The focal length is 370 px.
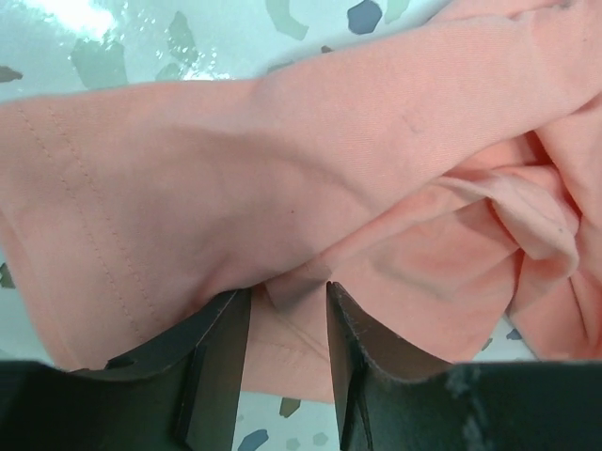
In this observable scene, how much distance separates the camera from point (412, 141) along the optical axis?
129mm

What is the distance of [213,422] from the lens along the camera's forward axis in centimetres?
8.8

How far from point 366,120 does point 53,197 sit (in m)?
0.10

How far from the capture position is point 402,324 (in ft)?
0.61

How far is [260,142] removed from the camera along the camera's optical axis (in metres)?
0.12

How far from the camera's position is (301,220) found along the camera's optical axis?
0.415 feet

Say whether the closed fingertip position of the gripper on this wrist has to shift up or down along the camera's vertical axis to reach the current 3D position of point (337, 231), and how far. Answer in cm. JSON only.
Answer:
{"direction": "up", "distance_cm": 2.3}

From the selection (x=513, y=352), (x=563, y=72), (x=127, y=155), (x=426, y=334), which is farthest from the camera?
(x=513, y=352)

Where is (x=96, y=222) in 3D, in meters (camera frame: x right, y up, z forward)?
(-0.066, 0.002, 0.115)

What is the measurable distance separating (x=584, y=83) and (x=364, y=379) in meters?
0.17

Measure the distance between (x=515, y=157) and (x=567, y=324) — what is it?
11.9 cm

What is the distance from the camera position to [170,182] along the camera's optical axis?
0.12 metres

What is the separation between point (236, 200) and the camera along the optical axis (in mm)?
122

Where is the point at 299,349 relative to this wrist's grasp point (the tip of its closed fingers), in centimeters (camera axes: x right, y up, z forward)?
(0.5, -3.2, 2.2)

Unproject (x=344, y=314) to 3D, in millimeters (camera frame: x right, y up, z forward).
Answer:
(11, -24, 105)

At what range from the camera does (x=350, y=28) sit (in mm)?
140

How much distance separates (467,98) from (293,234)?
3.28 inches

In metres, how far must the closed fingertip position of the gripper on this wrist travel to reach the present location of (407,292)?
0.07

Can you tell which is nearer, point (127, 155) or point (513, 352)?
point (127, 155)

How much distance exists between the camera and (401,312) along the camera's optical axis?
0.18 meters

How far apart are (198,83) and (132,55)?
21 mm

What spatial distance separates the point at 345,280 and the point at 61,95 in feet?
0.41

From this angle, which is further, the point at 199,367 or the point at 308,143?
the point at 308,143

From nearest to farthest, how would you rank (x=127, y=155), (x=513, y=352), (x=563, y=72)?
(x=127, y=155) → (x=563, y=72) → (x=513, y=352)

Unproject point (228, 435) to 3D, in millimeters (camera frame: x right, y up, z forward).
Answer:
(-23, -61, 107)

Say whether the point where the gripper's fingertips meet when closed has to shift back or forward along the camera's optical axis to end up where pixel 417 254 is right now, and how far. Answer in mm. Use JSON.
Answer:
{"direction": "forward", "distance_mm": 27}

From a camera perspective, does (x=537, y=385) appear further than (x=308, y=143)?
No
